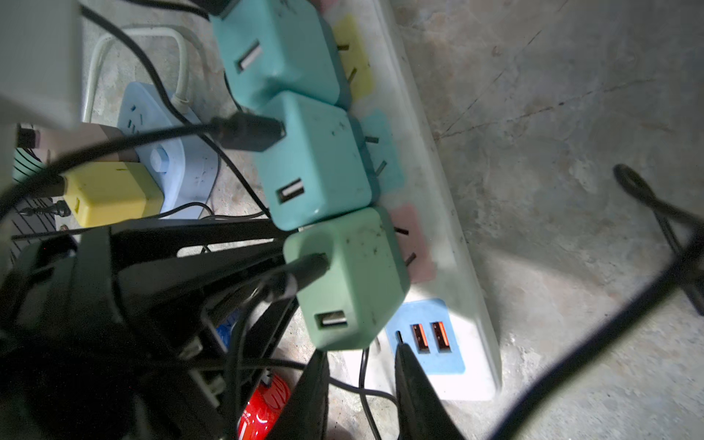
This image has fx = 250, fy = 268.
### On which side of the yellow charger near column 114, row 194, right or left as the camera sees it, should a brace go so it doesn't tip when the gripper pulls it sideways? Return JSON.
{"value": "right"}

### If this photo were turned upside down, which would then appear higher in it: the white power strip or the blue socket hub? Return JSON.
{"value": "the white power strip"}

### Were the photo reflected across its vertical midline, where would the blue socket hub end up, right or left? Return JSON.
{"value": "right"}

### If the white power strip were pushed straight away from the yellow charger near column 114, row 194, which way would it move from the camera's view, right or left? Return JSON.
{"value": "right"}

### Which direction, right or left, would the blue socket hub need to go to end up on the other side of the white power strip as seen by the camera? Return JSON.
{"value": "right"}

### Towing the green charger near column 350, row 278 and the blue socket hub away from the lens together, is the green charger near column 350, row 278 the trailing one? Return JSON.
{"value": "yes"}

